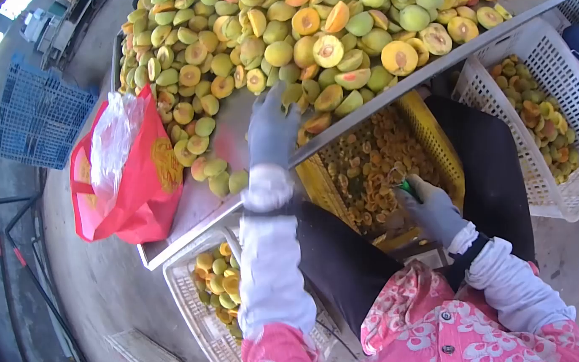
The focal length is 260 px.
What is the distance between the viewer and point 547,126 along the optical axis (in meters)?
0.50

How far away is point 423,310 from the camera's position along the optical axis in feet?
1.20

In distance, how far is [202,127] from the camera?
0.58 metres

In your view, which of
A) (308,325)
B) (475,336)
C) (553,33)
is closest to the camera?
(475,336)

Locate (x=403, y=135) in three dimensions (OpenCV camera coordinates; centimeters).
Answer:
(36.6, -14.9, 77.2)

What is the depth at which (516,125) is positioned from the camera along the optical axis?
427 mm

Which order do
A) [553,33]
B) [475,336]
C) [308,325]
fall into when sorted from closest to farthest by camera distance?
1. [475,336]
2. [308,325]
3. [553,33]

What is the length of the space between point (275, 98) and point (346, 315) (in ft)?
1.40

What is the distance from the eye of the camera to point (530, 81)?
21.61 inches

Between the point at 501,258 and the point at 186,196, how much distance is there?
667mm

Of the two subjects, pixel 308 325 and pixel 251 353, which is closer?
pixel 251 353

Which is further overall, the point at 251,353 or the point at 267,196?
the point at 267,196

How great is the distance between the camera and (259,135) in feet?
1.24

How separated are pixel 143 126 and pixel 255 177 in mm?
291

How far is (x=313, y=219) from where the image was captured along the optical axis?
52.3cm

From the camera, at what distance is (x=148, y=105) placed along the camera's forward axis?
47.9 centimetres

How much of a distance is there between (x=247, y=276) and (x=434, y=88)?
823 millimetres

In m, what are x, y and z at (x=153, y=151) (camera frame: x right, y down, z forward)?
(-0.300, -0.060, 0.510)

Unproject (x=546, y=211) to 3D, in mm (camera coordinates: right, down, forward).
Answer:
(672, 94, 434)

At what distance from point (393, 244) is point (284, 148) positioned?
1.257 feet

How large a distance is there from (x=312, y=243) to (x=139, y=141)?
389mm

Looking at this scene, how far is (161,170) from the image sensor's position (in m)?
0.50

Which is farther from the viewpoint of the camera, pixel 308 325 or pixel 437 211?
pixel 437 211
